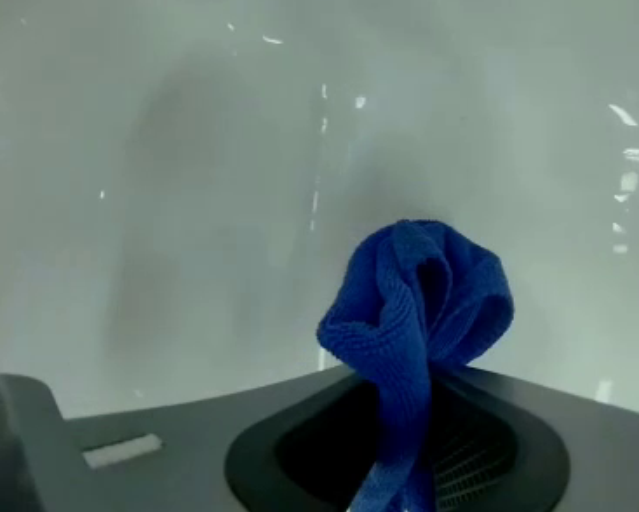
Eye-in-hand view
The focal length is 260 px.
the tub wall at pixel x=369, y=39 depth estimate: 133 mm
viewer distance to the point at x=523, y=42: 98 mm
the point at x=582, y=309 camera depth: 96 mm
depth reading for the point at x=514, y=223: 117 mm
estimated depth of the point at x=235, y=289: 180 mm
